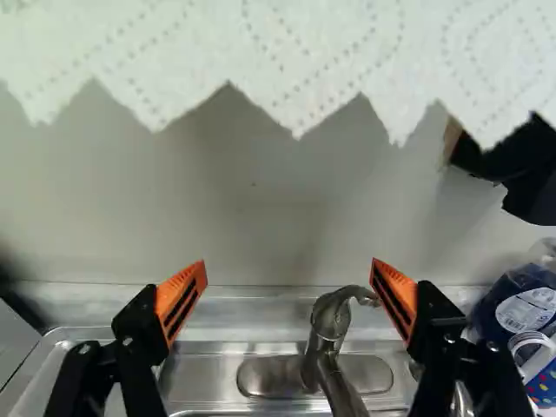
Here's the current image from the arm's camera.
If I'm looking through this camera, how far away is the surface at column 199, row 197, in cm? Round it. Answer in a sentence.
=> The z-distance from the camera to the surface at column 199, row 197 is 28 centimetres.
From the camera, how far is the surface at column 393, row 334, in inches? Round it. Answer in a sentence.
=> Along the camera's viewing axis, the surface at column 393, row 334 is 16 inches out.
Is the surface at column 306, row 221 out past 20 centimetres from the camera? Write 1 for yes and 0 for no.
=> 1
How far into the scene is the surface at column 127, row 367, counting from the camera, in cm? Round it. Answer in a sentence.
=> Relative to the camera, the surface at column 127, row 367 sits at a depth of 9 centimetres.
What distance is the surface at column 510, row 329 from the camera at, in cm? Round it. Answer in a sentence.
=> From the lens, the surface at column 510, row 329 is about 34 centimetres away.
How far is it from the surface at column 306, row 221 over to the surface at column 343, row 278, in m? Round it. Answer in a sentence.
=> The real-world distance between the surface at column 306, row 221 and the surface at column 343, row 278 is approximately 0.15 metres.
